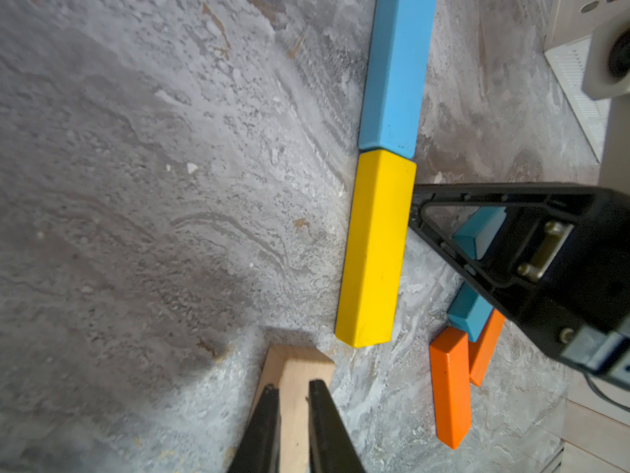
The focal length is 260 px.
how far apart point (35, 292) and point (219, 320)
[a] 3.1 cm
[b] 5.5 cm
b
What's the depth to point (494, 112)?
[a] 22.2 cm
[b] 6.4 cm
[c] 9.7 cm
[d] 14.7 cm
a
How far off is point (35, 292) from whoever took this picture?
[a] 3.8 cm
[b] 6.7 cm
b
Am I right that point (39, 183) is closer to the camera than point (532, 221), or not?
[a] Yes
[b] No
a
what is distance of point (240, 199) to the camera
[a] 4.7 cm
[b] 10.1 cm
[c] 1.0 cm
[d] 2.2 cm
b
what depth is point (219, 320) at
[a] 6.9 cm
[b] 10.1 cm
b
